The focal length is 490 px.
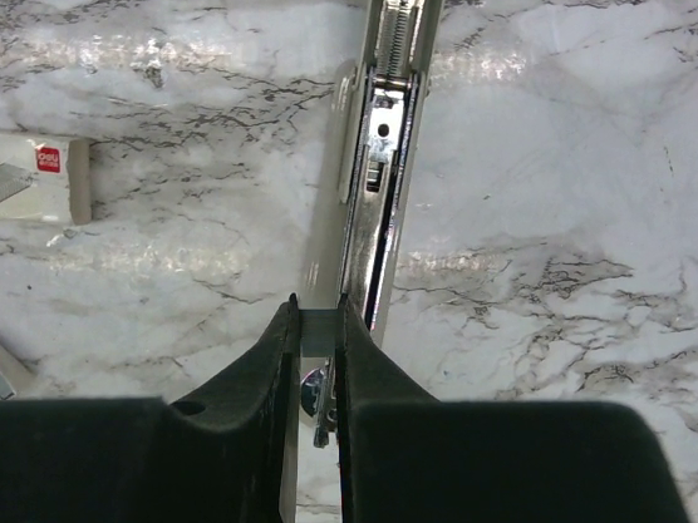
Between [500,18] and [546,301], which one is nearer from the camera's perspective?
[500,18]

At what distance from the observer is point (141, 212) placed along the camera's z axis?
0.190 metres

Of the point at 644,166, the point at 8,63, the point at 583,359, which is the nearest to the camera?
the point at 8,63

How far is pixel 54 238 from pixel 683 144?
25.3 centimetres

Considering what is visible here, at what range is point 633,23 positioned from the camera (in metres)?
0.181

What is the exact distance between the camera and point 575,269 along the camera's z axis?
8.28 inches

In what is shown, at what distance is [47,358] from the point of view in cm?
20.6

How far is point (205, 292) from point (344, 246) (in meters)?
0.066

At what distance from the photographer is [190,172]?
0.612ft

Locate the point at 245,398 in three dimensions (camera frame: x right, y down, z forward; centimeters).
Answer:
(-1.7, 2.3, 8.2)

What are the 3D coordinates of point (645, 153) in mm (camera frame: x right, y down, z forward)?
(119, -43, 197)

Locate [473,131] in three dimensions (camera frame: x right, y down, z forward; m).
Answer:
(0.048, -0.050, 0.189)

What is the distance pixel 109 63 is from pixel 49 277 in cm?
8.8

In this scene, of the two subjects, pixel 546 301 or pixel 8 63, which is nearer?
pixel 8 63

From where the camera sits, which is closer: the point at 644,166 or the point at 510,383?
the point at 644,166

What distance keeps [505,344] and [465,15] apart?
136 millimetres

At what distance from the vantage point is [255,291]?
8.00 inches

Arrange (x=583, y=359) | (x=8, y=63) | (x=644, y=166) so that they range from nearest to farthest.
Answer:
1. (x=8, y=63)
2. (x=644, y=166)
3. (x=583, y=359)

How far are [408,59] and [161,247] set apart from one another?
11.7cm

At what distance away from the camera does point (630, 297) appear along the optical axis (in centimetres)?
21.6

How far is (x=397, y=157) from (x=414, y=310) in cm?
7.3

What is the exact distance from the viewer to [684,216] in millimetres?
206

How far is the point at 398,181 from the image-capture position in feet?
0.545
